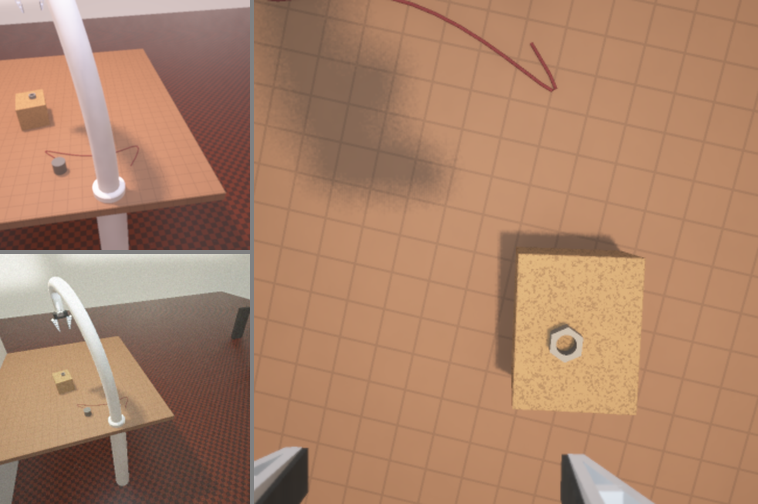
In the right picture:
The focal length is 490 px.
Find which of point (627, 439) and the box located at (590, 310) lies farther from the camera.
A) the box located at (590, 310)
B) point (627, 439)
B) point (627, 439)
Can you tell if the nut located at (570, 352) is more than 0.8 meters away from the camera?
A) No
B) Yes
A) No
